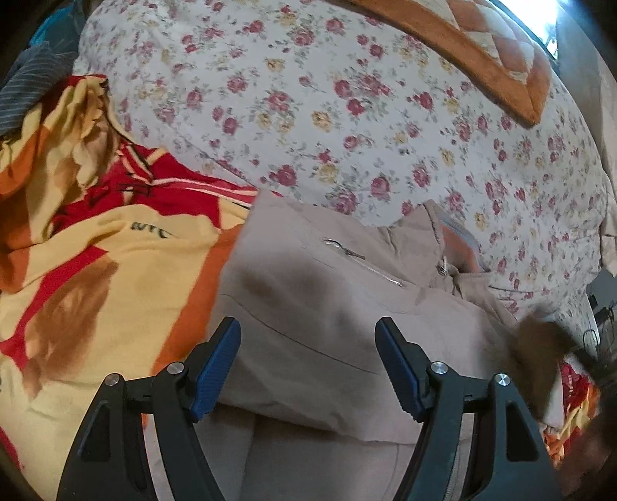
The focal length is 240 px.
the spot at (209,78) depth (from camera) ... 22.1 centimeters
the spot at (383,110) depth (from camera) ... 24.1 centimeters
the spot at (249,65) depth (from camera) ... 22.2 centimeters
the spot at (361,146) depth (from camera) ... 25.2 centimeters
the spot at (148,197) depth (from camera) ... 22.4 centimeters
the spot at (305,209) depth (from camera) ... 27.9 centimeters
